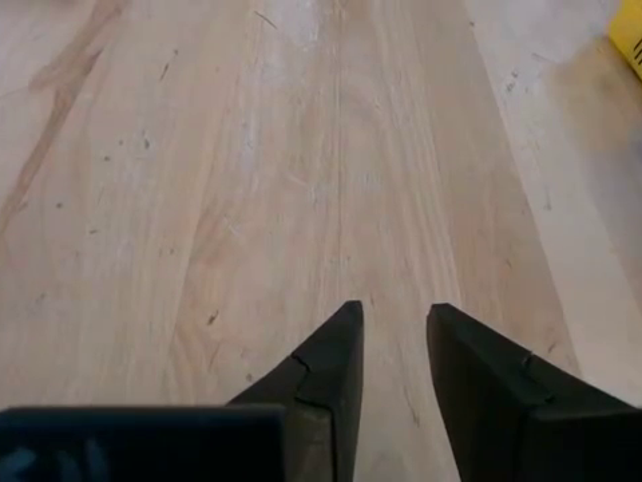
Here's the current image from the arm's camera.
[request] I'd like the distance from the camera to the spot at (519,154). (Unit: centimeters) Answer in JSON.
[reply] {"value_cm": 21.5}
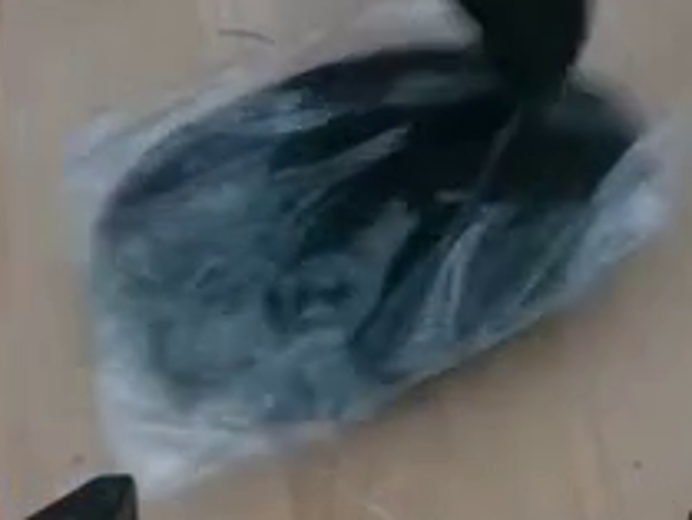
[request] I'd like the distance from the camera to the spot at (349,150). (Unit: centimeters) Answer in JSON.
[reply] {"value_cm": 18.6}
